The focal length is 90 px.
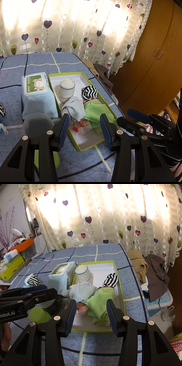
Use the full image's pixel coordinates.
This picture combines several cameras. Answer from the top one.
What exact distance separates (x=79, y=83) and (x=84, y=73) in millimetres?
89

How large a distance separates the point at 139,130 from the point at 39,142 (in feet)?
0.43

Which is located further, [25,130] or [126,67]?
[126,67]

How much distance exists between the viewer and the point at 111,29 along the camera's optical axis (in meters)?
0.66

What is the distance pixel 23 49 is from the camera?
0.38 m

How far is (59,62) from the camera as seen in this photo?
1.460 ft

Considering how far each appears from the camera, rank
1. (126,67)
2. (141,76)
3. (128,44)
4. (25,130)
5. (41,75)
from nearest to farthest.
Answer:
(25,130), (41,75), (128,44), (141,76), (126,67)

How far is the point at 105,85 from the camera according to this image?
832 mm

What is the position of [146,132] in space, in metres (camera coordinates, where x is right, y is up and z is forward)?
(0.083, -0.058, 0.097)

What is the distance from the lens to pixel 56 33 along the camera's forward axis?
18.90 inches

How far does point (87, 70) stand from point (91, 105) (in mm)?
249

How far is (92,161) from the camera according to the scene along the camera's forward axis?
165 millimetres

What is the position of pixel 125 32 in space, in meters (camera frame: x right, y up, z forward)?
(0.372, 0.594, 0.686)

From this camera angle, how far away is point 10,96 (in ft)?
0.63

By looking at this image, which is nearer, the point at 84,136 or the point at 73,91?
the point at 84,136

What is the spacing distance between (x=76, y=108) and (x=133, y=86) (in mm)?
911

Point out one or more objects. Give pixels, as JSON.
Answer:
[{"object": "lime-rimmed tray", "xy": [92, 144]}]

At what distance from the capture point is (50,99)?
0.19 meters
